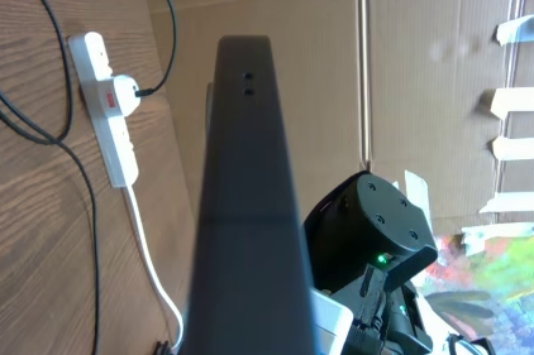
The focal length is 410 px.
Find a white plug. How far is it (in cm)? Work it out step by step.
Location: (108, 89)
Endpoints: (92, 32), (137, 176)
Span in pixels = √((137 − 92)² + (176 − 32)²) = 151 px
True span ≈ 20.3 cm
Distance from the camera = focal length × true span ÷ span in pixels = 410 × 20.3 ÷ 151 = 55.1 cm
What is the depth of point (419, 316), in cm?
32.7
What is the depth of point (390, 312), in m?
0.295
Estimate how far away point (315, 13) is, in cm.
83.4
